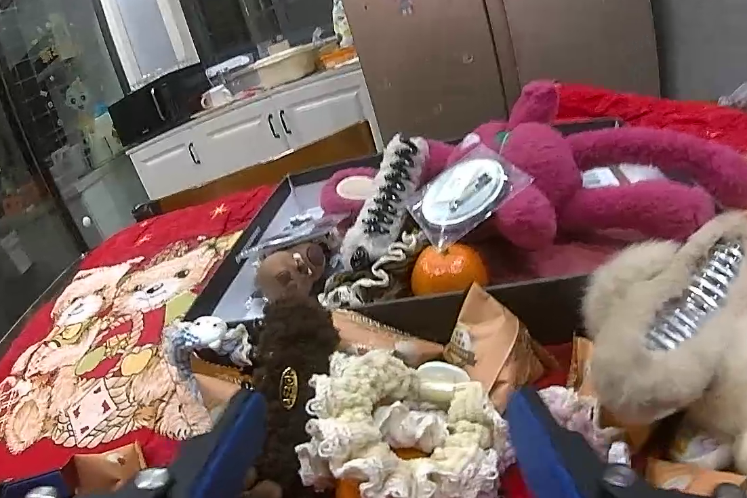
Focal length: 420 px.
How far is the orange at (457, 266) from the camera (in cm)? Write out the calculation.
True size ≈ 3.8 cm
Edge pixels: (411, 273), (486, 263)
Apparent size = √((486 − 411)² + (273 − 263)²) = 76 px
Distance = focal length × true size / apparent size = 420 × 3.8 / 76 = 21.0 cm
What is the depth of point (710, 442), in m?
0.106
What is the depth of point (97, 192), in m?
1.707
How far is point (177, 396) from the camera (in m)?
0.228
